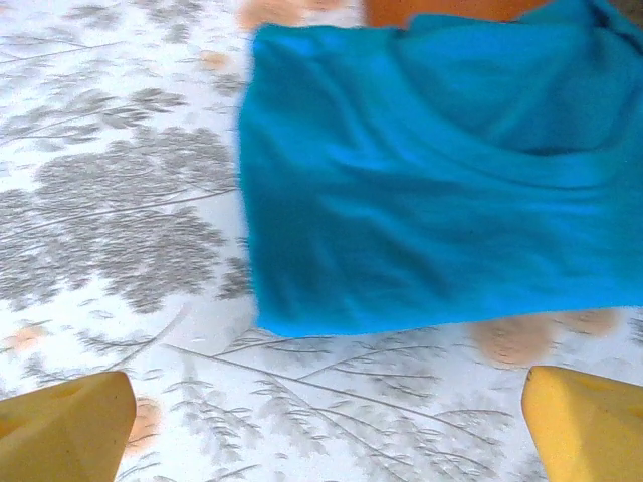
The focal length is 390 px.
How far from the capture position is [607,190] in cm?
16.4

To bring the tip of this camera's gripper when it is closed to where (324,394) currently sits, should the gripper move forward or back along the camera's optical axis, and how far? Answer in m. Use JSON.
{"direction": "forward", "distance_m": 0.080}

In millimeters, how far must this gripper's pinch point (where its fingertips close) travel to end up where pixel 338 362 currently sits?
88

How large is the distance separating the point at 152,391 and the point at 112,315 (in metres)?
0.04

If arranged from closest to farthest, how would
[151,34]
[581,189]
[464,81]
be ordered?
[581,189] → [464,81] → [151,34]

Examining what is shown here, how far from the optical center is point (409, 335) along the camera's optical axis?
184 mm

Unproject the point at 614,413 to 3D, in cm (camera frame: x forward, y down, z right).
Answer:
(6.7, 3.0, 5.0)

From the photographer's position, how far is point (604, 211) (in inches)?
6.38

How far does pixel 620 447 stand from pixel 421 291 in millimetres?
95

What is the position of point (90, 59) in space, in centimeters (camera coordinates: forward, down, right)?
(24.2, -11.3, -14.6)

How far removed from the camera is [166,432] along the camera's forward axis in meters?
0.17

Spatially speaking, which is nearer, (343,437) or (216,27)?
(343,437)

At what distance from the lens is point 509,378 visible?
0.18 meters

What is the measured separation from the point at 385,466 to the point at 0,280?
0.657 feet

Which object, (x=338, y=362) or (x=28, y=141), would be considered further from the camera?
(x=28, y=141)

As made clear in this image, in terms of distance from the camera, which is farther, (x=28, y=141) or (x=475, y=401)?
(x=28, y=141)

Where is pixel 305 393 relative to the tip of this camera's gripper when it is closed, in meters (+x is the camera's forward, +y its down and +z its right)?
(0.080, 0.032, -0.009)

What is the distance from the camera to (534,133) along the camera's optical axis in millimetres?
178

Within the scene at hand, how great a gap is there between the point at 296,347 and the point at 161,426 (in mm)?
66

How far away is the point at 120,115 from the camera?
0.23 m

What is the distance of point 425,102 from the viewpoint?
180 mm

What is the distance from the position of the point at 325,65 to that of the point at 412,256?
0.11m

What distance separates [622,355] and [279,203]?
17.5 centimetres

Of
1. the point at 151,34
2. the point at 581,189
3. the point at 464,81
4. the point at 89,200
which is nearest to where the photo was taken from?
the point at 581,189

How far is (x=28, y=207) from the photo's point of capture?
0.669 ft

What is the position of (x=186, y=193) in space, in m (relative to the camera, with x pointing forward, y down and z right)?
(0.209, -0.025, -0.074)

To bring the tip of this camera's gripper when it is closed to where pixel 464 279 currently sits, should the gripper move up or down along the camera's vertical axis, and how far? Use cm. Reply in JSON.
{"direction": "up", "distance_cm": 2.0}
